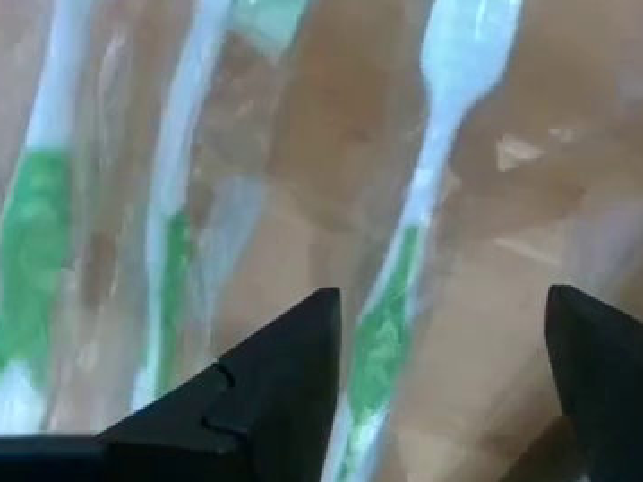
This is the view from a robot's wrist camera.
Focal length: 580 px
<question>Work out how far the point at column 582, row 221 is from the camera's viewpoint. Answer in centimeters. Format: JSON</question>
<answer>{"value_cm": 12.6}</answer>
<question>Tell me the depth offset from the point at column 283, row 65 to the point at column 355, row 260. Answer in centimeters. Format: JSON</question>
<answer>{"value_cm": 2.1}</answer>
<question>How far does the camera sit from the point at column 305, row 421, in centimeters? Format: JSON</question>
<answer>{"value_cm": 8.2}</answer>
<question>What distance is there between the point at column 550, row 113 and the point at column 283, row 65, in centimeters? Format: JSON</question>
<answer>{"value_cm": 5.5}</answer>
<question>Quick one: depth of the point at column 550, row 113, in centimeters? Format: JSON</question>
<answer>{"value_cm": 11.5}</answer>
